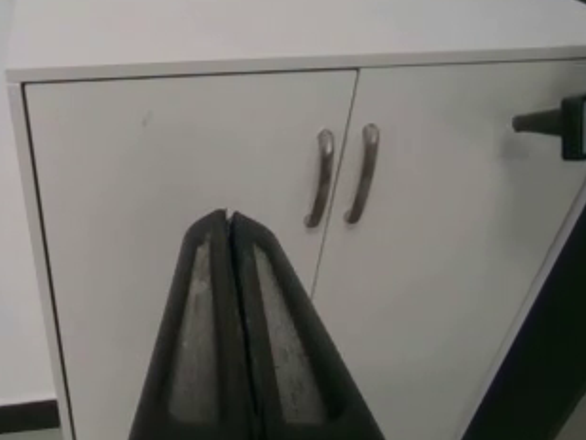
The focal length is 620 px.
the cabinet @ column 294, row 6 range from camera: 58.2 cm
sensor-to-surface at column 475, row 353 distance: 79.0 cm
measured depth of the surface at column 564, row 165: 64.8 cm
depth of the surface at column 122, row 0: 55.3 cm
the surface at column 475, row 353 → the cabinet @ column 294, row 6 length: 46.7 cm
